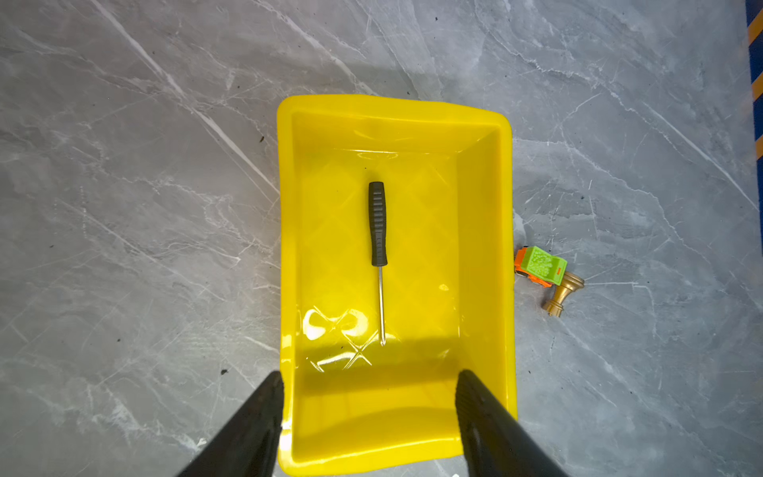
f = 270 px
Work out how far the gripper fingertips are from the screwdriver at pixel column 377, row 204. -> 17.1 cm
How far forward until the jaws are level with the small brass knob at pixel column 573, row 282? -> 16.5 cm
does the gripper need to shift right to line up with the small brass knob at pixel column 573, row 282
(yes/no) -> yes
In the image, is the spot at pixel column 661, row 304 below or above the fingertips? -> above
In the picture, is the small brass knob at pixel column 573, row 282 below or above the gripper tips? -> above
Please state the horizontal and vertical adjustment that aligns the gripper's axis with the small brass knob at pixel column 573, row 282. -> 20.6 cm right, 7.9 cm down
